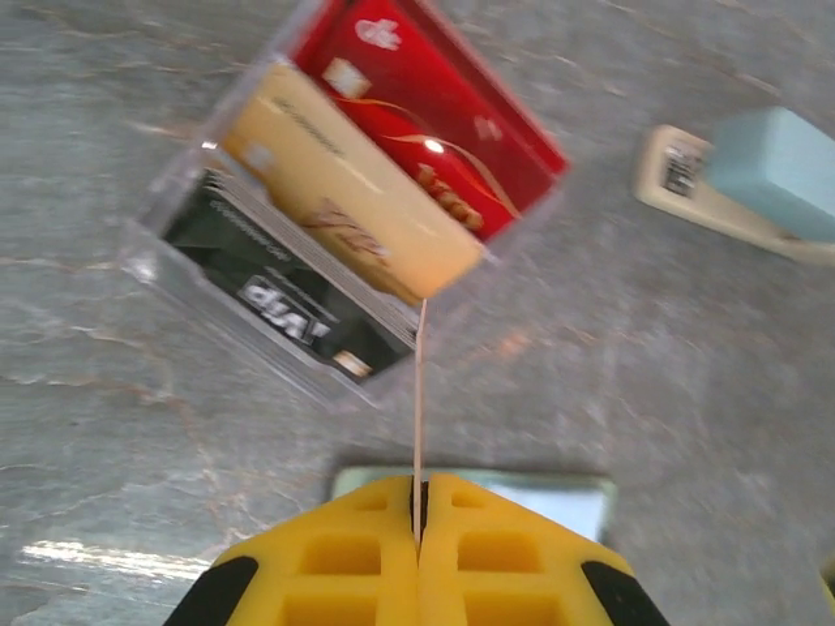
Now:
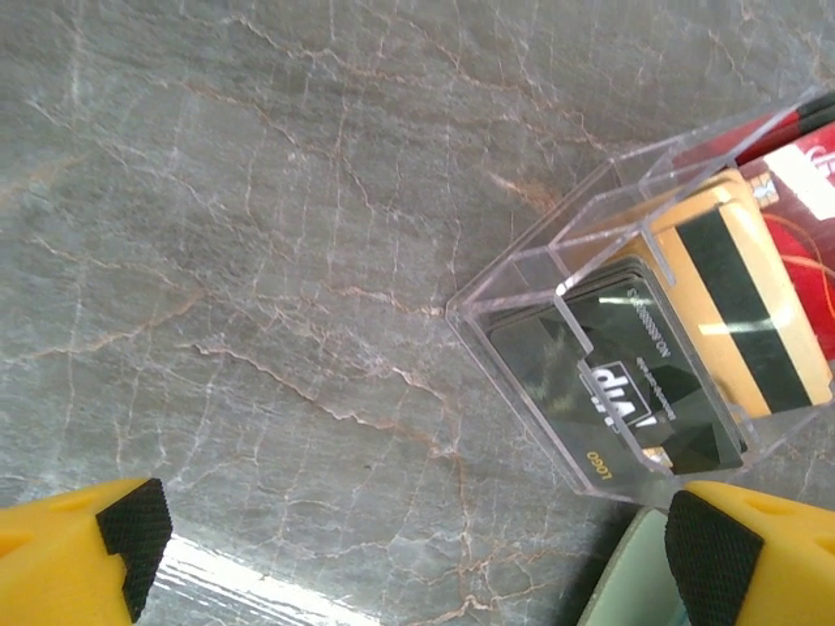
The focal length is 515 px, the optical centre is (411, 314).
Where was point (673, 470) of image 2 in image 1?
[370, 371]
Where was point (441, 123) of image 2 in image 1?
[55, 82]
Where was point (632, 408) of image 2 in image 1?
[300, 319]
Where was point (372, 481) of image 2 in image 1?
[84, 437]
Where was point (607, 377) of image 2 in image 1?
[260, 293]
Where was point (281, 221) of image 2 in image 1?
out of view
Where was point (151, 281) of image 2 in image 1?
out of view
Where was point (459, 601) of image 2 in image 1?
[220, 535]
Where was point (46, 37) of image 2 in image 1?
out of view
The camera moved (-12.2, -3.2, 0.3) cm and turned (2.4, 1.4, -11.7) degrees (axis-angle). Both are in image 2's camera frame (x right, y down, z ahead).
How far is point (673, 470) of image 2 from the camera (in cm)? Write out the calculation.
Same point in image 1: (370, 371)
Lens distortion: small
With the camera's turn undone = (370, 371) rotated by (-2.4, -1.4, 11.7) degrees = (344, 382)
Shift in x = 344 − 673 = -329 px
Pixels from centre = 344 − 411 = -67 px
Depth = (focal length × move right − pixels from centre × move ahead) / shift = (515 × (-12.2) − (-67) × 0.3) / (-329) = (-6283 − (-20.1)) / (-329) = -6262.9 / (-329) = 19.0 cm
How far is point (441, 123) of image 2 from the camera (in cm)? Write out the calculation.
Same point in image 1: (55, 82)
Lens distortion: small
With the camera's turn undone = (55, 82) rotated by (-2.4, -1.4, 11.7) degrees = (96, 36)
Shift in x = 96 − 441 = -345 px
Pixels from centre = 96 − 411 = -315 px
Depth = (focal length × move right − pixels from centre × move ahead) / shift = (515 × (-12.2) − (-315) × 0.3) / (-345) = (-6283 − (-94.5)) / (-345) = -6188.5 / (-345) = 17.9 cm
